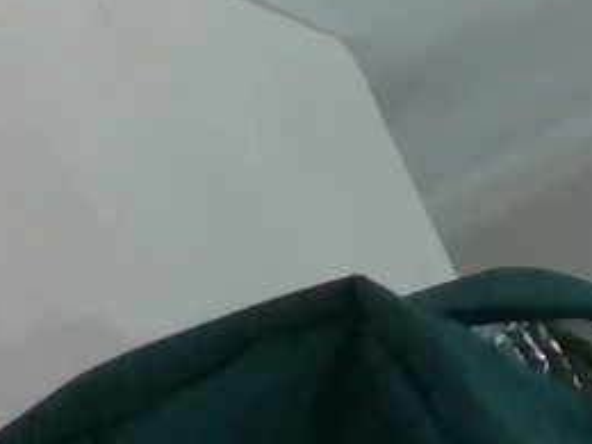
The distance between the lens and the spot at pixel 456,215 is 1.56 metres.
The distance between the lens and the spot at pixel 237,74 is 0.70 metres.
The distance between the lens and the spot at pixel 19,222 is 0.47 metres.
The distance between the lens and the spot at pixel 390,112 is 1.08 metres.
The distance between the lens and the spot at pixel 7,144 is 0.48 metres.
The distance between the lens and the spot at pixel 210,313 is 0.56 metres.
